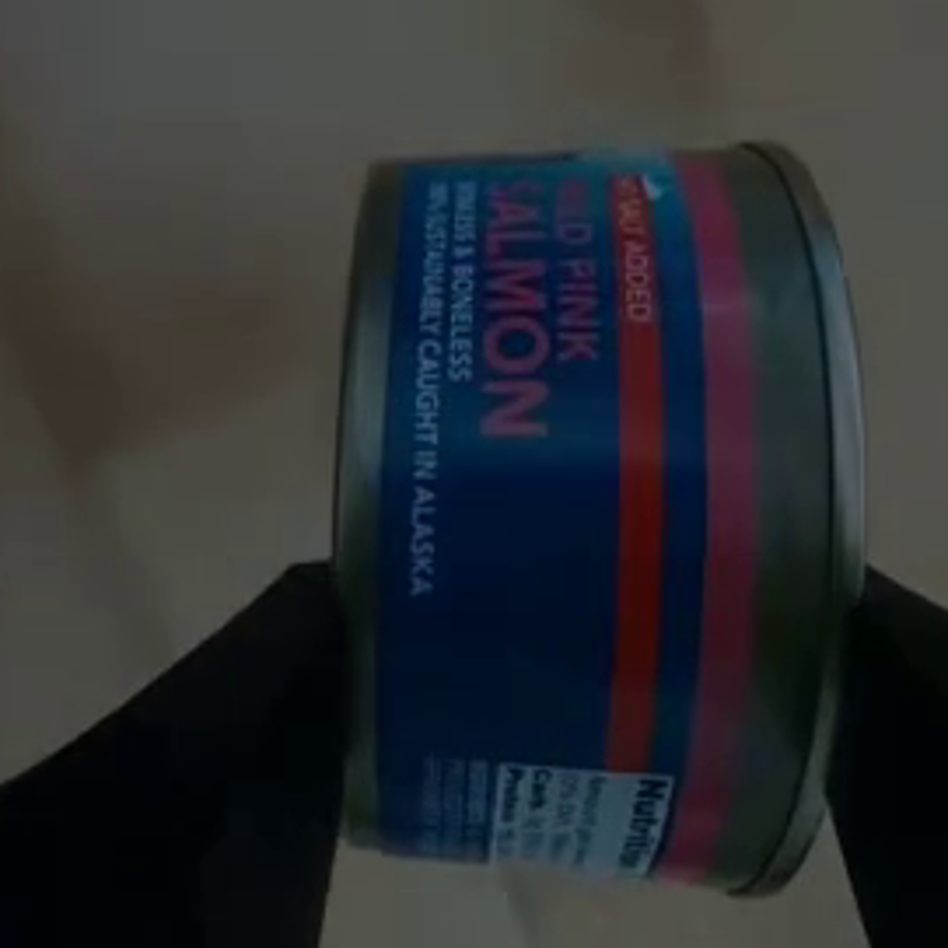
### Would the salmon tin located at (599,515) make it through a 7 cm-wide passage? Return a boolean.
true

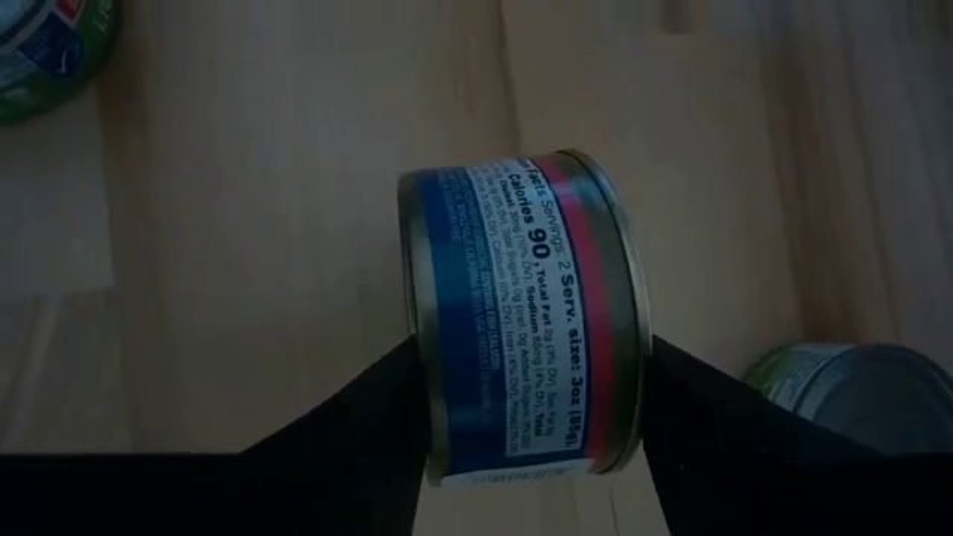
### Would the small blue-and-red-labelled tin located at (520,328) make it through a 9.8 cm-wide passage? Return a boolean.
true

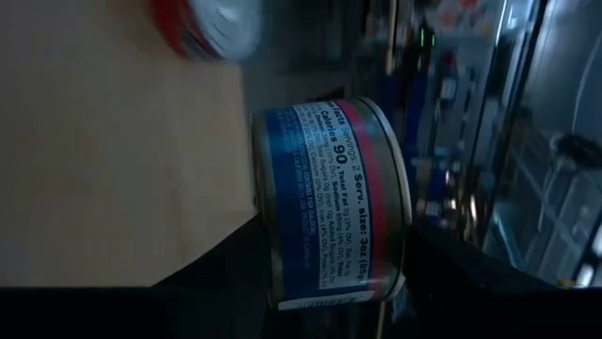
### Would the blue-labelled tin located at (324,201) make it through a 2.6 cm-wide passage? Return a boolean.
false

